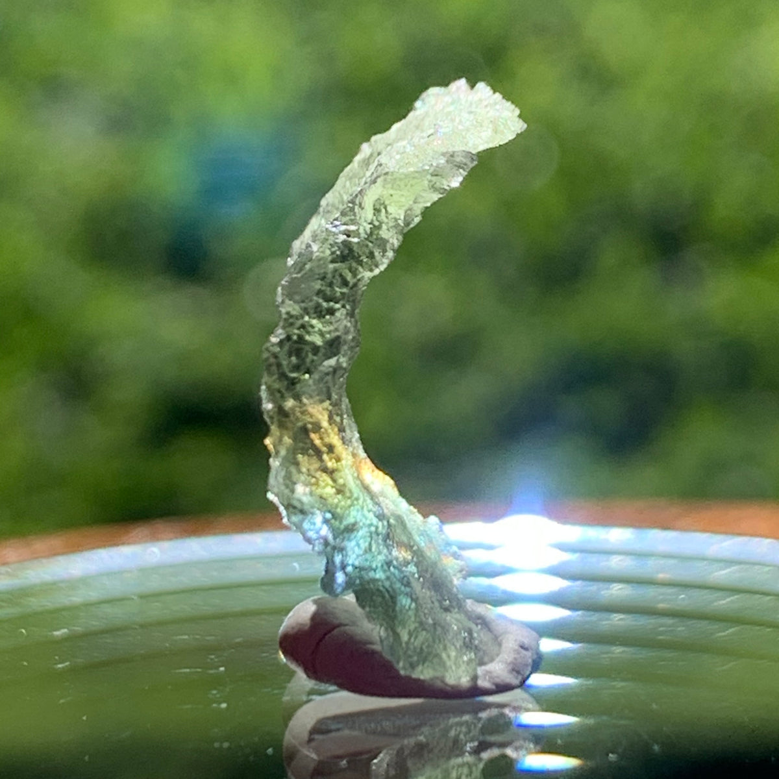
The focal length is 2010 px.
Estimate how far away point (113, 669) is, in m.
0.084
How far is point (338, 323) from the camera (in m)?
0.078
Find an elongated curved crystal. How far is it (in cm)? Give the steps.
Pixel: (318, 384)
Opposite edges: (378, 136), (383, 650)
Apparent span = √((383 − 378)² + (650 − 136)²) = 514 px
Actual span ≈ 2.0 cm
Distance = focal length × actual span ÷ apparent span = 2010 × 2.0 ÷ 514 = 7.8 cm
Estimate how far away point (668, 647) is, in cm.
8.5
